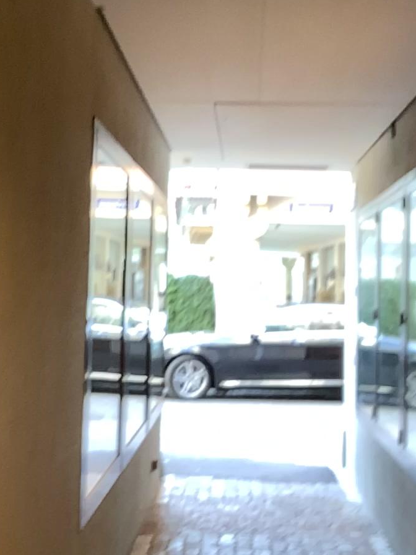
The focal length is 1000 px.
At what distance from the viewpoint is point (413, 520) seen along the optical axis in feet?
16.2

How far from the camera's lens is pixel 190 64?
4.96 m

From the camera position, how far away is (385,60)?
4653 mm

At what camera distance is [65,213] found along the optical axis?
3.43 metres

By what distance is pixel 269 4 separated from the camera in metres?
3.77

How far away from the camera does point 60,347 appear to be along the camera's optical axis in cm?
342

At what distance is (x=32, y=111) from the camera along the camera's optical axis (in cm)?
283

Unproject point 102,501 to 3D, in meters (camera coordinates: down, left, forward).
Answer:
(1.04, 0.49, 4.68)

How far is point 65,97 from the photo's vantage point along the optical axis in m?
3.35

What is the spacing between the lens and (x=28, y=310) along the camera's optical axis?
289 centimetres
